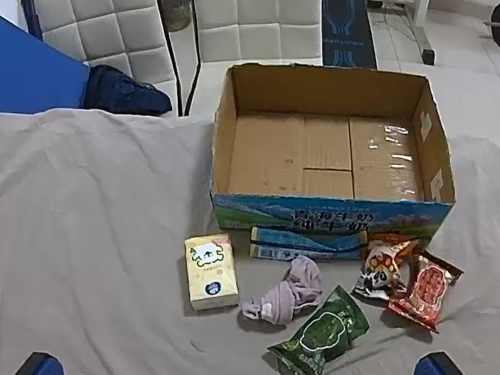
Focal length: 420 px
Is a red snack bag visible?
Yes.
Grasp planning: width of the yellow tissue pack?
60 millimetres.
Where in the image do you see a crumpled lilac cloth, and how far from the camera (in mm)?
(287,297), 518 millimetres
